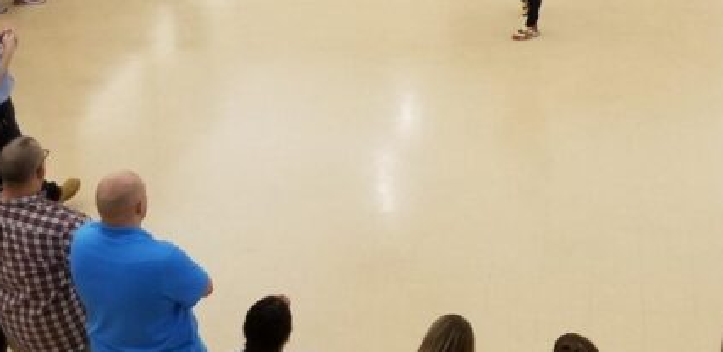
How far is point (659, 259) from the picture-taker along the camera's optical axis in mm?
5618

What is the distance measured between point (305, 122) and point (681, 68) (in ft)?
7.42

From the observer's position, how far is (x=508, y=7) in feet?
27.6

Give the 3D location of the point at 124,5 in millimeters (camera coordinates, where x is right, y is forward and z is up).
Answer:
(-1541, 8663, 1125)

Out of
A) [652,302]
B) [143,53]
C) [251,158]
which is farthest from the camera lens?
[143,53]

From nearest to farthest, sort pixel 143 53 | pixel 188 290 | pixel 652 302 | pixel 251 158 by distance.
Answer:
pixel 188 290
pixel 652 302
pixel 251 158
pixel 143 53

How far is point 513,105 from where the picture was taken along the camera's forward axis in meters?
7.07

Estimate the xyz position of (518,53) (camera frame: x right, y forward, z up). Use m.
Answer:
(0.95, 7.71, 0.74)

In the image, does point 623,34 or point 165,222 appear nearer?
point 165,222

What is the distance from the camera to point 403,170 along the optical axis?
646 centimetres

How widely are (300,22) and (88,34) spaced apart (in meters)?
1.29

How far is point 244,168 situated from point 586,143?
176cm

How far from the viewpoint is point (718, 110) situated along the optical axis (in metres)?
6.92

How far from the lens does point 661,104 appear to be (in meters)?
7.02

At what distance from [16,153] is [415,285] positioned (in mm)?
2089

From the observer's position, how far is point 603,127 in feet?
22.3

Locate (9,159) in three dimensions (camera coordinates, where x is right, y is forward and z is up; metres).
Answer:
(-1.03, 3.98, 0.05)

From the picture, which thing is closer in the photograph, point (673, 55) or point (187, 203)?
point (187, 203)

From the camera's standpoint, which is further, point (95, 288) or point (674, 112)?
point (674, 112)

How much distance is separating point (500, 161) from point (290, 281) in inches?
55.8

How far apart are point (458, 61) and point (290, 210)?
1.90 m

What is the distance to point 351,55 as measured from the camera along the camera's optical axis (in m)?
7.77

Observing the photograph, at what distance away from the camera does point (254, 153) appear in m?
6.70
